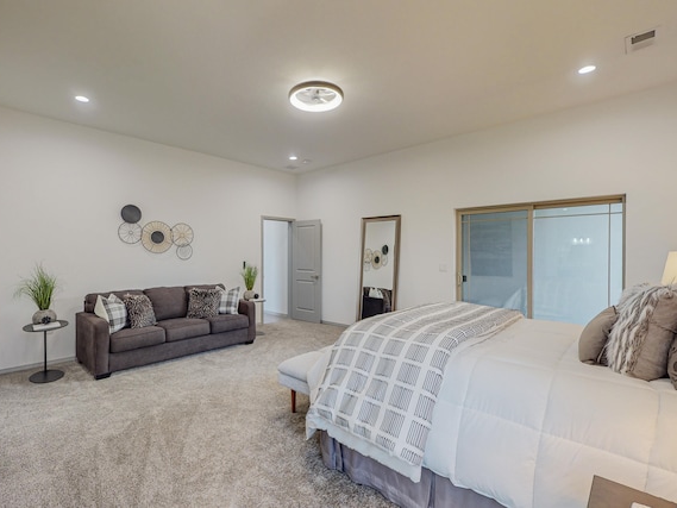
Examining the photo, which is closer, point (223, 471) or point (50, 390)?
point (223, 471)

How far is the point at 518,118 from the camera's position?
4245 mm

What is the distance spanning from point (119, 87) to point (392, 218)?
393cm

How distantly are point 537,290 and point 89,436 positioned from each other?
4.82 meters

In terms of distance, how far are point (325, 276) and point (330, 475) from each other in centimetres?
450

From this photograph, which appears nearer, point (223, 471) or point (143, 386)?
point (223, 471)

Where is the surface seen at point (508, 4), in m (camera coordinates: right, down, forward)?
(1.12, -1.64, 2.28)

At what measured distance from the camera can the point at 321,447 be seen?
84.6 inches

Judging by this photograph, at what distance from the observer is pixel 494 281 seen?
4670 mm

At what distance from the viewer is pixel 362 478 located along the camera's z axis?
6.47ft

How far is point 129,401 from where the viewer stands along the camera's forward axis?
2.96 m

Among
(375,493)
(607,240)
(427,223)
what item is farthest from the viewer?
(427,223)

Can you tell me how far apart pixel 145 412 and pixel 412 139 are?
4571mm

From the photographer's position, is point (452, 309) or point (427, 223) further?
point (427, 223)

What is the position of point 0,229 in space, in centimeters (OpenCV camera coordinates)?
(-376, -28, 360)

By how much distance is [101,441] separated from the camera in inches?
91.6

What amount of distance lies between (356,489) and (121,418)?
199cm

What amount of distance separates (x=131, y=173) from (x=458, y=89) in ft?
14.1

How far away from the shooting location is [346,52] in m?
2.77

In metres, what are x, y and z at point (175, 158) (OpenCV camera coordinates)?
(-2.51, -1.46, 5.09)

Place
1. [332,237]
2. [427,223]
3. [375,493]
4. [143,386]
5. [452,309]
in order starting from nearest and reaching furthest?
[375,493] → [452,309] → [143,386] → [427,223] → [332,237]

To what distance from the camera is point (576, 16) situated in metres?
2.42

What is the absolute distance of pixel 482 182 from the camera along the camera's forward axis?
465 cm
